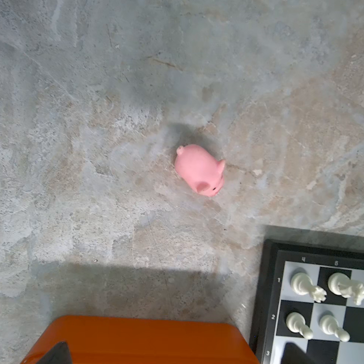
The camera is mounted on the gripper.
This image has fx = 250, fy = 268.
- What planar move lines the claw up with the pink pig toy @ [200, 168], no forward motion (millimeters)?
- right 22 millimeters, up 26 millimeters
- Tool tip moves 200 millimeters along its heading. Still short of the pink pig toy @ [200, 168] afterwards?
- no
